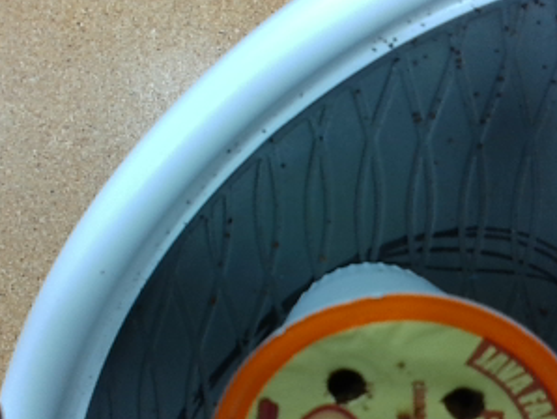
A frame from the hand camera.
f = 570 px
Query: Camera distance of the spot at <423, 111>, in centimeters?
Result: 10.7 cm from the camera.
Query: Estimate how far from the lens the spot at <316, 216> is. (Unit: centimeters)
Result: The camera is 11.3 cm from the spot at <316, 216>.
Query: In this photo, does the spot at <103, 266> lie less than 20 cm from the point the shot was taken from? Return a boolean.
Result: true
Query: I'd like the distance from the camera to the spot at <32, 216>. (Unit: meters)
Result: 0.305 m.
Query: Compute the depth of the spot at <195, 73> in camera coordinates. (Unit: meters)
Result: Somewhere near 0.288 m.
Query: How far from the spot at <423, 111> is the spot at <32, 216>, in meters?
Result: Around 0.253 m, point to point.
